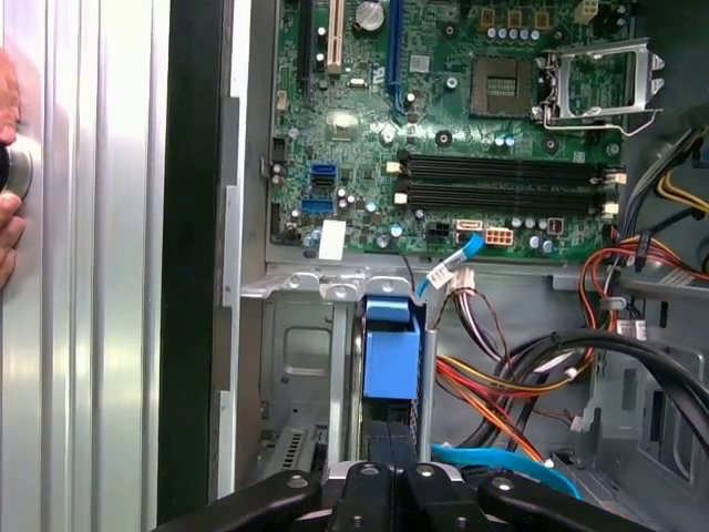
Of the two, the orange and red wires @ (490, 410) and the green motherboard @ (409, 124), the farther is the green motherboard.
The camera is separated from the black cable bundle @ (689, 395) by 21.3cm.
